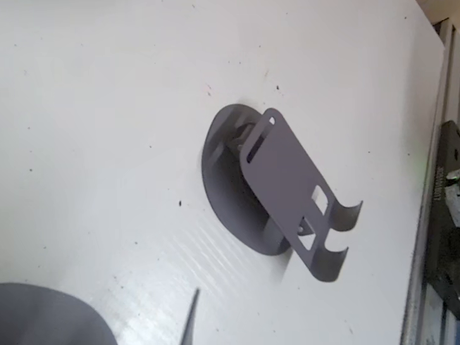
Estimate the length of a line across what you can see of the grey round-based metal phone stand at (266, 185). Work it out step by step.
Real span ~ 10.7 cm
Edges: (211, 123), (340, 268)
Span in pixels = sqrt((340 - 211)**2 + (268 - 123)**2) = 194 px
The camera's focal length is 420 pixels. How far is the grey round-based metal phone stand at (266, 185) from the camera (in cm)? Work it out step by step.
Depth = focal length * real span / span in pixels = 420 * 10.7 / 194 = 23.2 cm
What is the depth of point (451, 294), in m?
0.34
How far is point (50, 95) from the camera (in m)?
0.19
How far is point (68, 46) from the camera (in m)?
0.20
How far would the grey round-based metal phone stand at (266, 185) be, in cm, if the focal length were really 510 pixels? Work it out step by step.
Depth = focal length * real span / span in pixels = 510 * 10.7 / 194 = 28.1 cm
